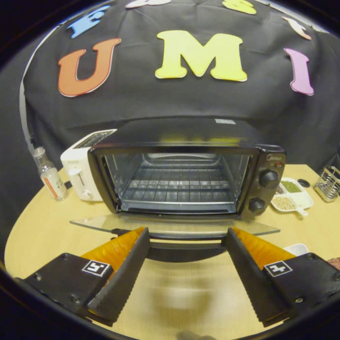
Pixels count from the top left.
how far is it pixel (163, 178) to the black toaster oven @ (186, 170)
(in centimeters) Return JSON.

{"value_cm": 7.8}

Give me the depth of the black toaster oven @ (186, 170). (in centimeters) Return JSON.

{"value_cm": 43.5}

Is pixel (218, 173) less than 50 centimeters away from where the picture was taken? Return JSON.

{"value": true}

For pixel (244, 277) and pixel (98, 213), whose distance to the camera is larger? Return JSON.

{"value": "pixel (98, 213)"}

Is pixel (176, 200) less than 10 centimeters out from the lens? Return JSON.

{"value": false}

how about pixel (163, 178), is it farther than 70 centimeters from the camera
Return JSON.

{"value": false}

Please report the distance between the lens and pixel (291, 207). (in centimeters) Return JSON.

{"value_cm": 29.7}

